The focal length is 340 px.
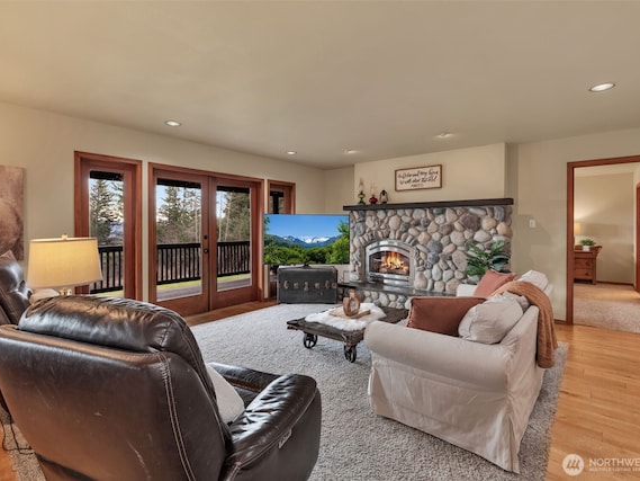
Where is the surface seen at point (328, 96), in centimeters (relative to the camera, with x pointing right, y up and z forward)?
(7, 126, 299)

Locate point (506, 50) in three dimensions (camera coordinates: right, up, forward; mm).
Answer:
(1203, 1230, 2255)

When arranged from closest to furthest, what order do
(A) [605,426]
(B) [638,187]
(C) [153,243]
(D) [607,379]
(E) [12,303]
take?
1. (E) [12,303]
2. (A) [605,426]
3. (D) [607,379]
4. (C) [153,243]
5. (B) [638,187]

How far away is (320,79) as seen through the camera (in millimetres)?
2641

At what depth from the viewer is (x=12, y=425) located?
2.03 m

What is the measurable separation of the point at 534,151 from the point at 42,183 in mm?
5787

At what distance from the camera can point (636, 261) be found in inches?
264

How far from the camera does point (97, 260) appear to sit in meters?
2.27

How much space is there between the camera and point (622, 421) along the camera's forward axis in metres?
2.21

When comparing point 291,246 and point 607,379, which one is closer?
point 607,379

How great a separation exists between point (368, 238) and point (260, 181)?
2.01 meters

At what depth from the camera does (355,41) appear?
2.12 m

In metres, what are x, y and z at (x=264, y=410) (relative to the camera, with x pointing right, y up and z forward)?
(-0.19, -0.58, 1.15)

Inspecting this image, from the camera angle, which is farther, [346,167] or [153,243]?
[346,167]

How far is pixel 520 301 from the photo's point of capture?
86.6 inches

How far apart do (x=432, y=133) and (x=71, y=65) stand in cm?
362

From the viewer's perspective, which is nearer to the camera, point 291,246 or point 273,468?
point 273,468

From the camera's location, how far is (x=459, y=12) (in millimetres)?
1865

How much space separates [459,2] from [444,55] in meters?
0.54

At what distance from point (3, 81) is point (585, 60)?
4.29 meters

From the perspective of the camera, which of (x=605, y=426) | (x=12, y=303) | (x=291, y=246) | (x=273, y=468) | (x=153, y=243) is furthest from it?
(x=291, y=246)

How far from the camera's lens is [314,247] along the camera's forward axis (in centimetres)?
549

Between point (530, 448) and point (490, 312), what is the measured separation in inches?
31.8
